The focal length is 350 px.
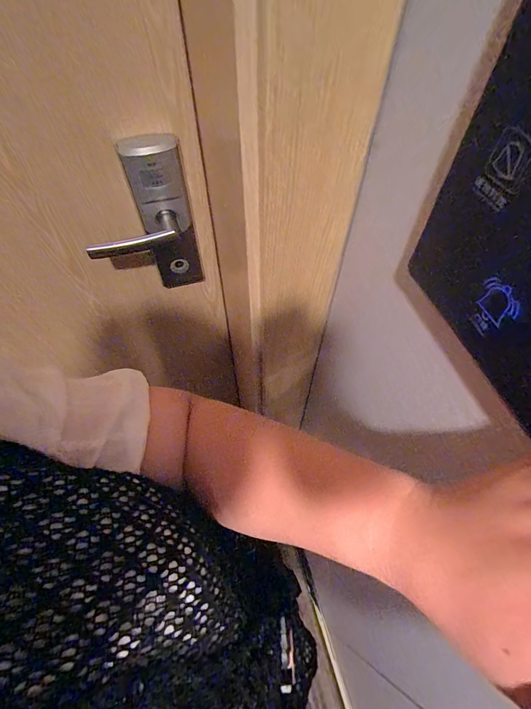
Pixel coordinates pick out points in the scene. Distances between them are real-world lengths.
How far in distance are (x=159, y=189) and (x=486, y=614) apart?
0.50 meters

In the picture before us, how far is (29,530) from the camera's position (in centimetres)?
15.8

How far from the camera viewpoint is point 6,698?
0.13 metres

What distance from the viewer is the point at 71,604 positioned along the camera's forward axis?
15.6 cm

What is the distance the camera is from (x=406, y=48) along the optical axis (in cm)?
20.3

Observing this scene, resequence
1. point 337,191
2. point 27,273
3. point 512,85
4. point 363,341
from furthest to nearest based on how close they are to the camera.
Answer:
point 27,273, point 363,341, point 337,191, point 512,85

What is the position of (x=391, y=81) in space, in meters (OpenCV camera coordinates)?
(0.077, -0.167, 0.215)

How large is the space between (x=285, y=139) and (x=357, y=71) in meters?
0.06

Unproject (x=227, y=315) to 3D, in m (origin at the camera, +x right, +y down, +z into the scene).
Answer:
(-0.076, -0.078, 0.711)

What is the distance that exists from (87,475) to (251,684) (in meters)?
0.16

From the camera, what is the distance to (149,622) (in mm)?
172

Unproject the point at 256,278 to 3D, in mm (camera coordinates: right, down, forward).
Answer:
(-9, -75, 347)

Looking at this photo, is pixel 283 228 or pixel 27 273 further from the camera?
pixel 27 273

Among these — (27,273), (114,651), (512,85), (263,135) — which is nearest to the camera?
(512,85)

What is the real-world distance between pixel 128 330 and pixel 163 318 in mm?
75

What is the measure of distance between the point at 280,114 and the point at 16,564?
0.893ft

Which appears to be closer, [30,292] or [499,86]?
[499,86]

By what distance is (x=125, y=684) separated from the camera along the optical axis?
0.514 ft

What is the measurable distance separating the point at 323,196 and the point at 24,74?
1.011 feet

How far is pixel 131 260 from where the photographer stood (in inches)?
22.40

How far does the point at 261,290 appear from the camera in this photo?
0.35 metres

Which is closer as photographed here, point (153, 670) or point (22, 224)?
point (153, 670)

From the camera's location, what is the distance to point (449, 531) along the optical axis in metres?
0.15
